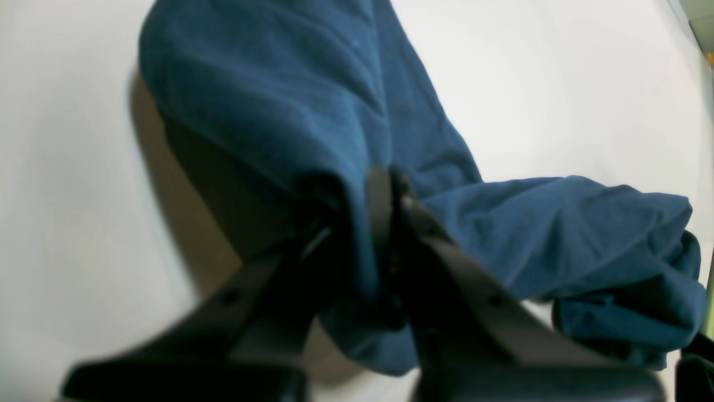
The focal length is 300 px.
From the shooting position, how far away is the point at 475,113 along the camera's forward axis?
234 millimetres

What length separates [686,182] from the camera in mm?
424

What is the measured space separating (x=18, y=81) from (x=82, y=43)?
29mm

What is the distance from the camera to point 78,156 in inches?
5.01

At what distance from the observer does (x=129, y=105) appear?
0.135 metres

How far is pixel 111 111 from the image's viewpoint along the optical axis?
0.436 ft

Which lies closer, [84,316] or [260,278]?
[260,278]

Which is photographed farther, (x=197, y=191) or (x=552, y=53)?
(x=552, y=53)

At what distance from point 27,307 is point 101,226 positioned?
0.129 feet

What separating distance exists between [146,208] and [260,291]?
10.5 cm

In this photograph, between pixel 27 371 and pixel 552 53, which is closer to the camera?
pixel 27 371

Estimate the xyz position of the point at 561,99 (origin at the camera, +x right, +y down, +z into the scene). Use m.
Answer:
(0.190, -0.100, 0.288)

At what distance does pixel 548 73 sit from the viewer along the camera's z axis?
279mm

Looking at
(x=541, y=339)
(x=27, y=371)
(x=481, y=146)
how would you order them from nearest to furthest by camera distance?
(x=541, y=339) < (x=27, y=371) < (x=481, y=146)

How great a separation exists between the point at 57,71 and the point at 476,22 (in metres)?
0.264

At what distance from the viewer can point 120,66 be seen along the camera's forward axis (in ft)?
0.443

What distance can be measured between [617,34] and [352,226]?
0.436 m

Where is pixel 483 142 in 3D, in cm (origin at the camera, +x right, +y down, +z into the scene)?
(9.4, -4.8, 23.6)

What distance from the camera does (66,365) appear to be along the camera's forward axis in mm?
122

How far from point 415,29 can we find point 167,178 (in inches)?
7.31

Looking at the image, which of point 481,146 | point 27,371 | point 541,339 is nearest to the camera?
point 541,339

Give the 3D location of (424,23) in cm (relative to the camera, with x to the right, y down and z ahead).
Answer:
(4.4, -13.0, 21.8)

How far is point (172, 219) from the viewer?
141mm
